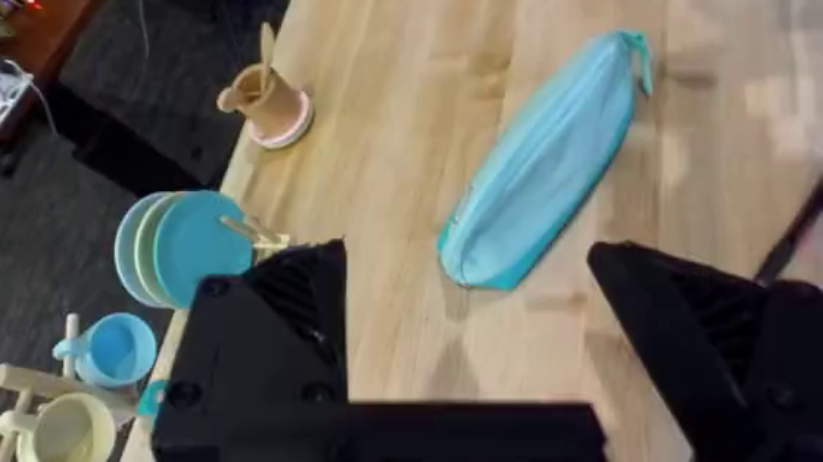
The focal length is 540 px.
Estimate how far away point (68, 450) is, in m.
0.364
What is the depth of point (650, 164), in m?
0.440
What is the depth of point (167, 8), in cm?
254.0
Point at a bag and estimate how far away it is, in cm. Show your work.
Location: (552, 152)
Opposite edges: (464, 284), (634, 33)
Size in pixels = sqrt((634 - 464)^2 + (284 - 33)^2) = 303 px
Physical size: about 23.7 cm
Depth = focal length * physical size / size in pixels = 540 * 23.7 / 303 = 42.2 cm
